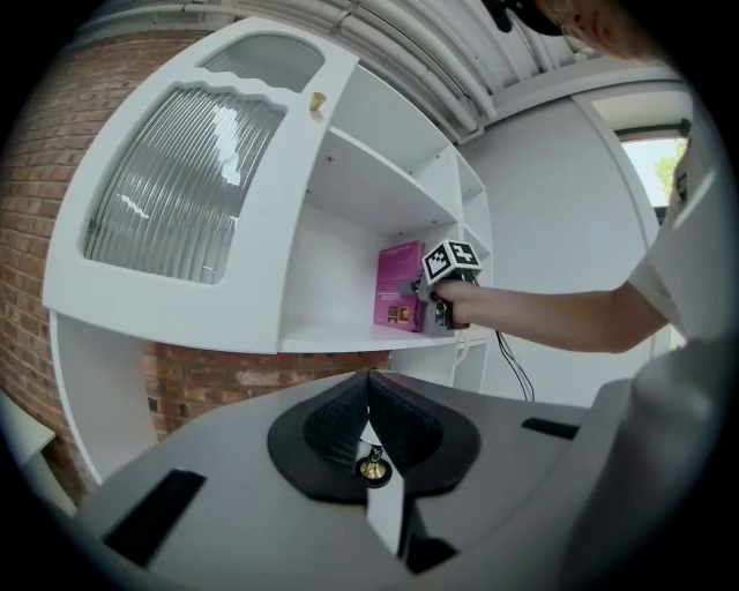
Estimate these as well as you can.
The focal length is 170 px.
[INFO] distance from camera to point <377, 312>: 546 mm.
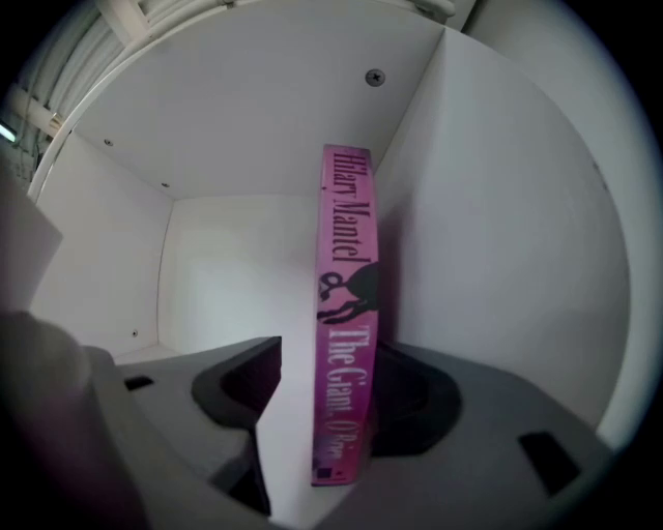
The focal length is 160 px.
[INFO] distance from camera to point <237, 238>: 236 mm.
